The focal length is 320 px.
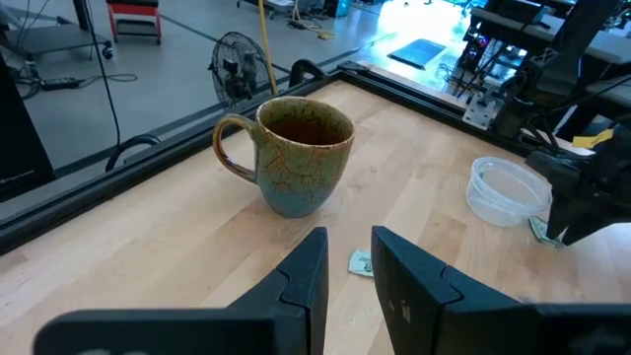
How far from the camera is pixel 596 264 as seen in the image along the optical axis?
0.42m

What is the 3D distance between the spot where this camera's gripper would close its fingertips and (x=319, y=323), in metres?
0.04

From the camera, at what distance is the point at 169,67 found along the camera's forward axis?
8.665ft

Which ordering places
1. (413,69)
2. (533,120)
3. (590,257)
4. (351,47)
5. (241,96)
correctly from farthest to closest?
(351,47), (413,69), (241,96), (533,120), (590,257)

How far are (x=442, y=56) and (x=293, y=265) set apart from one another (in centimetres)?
460.8

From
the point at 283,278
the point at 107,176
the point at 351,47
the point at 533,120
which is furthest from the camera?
the point at 351,47

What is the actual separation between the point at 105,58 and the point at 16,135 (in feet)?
5.45

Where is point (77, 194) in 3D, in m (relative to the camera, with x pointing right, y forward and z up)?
(-0.246, 0.322, -0.014)

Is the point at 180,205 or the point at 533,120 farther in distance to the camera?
the point at 533,120

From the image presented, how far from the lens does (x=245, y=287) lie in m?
0.30

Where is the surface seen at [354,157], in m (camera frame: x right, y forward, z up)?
(0.057, 0.507, 0.038)

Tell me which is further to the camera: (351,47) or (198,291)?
(351,47)

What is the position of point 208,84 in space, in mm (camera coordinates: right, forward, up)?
(-874, 2535, 770)

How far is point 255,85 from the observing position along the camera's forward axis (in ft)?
5.91

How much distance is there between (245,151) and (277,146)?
0.584 feet

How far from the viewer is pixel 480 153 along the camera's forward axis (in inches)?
23.66

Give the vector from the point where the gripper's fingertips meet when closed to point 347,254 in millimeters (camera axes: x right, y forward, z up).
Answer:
(22, 243, -62)

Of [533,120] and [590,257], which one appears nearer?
[590,257]

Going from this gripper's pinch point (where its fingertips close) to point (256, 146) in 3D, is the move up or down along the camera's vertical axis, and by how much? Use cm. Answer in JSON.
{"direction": "up", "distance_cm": 5.4}

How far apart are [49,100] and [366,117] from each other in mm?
2229

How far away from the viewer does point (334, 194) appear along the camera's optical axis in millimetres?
428

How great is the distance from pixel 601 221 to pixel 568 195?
0.06 m

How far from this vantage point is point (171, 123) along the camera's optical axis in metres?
2.02

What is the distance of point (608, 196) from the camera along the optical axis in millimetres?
362

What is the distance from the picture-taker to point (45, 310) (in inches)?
9.85

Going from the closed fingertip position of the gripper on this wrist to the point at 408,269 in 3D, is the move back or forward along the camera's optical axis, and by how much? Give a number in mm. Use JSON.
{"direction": "back", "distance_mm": 36}

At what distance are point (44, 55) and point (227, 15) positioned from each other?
2297 millimetres
